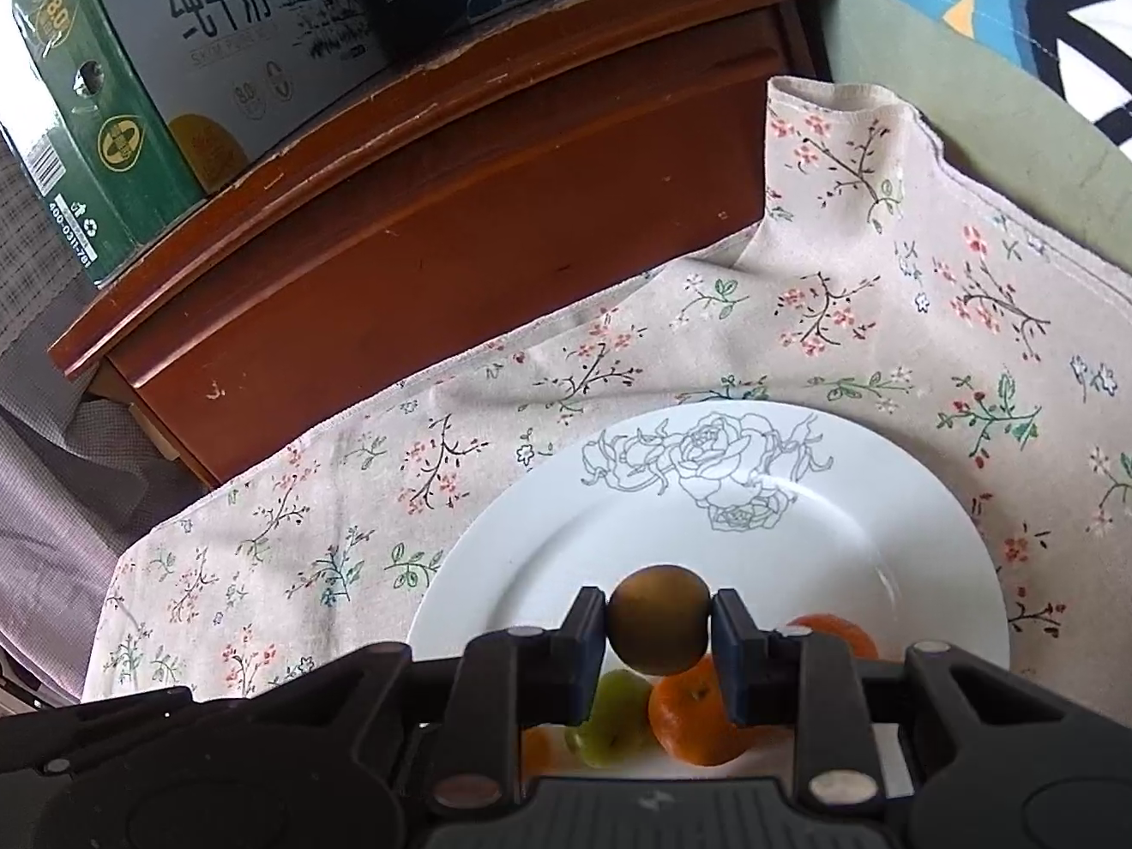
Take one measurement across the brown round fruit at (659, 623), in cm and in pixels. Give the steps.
True size ≈ 2.5 cm
Endpoints: (659, 565), (659, 677)
Apparent size = 677 - 565 = 112 px
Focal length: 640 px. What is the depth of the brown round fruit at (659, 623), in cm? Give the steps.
Distance = focal length · true size / apparent size = 640 · 2.5 / 112 = 14.3 cm
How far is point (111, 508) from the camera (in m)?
0.444
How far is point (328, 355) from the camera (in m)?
0.326
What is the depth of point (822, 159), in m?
0.243
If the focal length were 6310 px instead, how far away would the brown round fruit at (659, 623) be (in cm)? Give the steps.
Distance = focal length · true size / apparent size = 6310 · 2.5 / 112 = 140.8 cm
